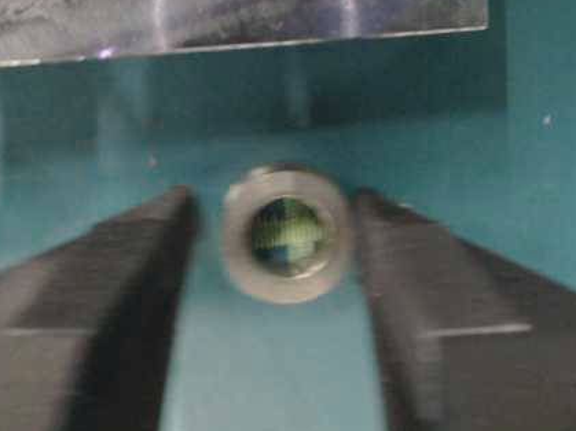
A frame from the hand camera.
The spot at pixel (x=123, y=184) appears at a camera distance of 6.7 inches.
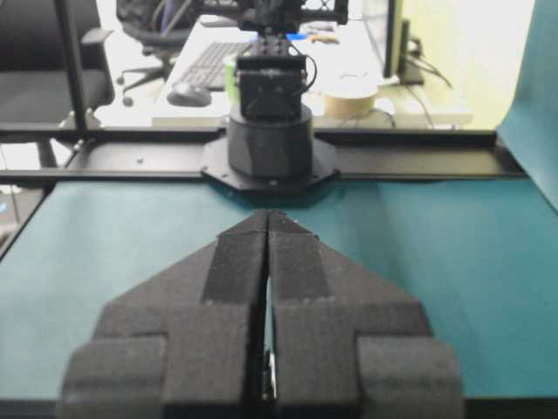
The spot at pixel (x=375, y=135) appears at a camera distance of 31.5 inches.
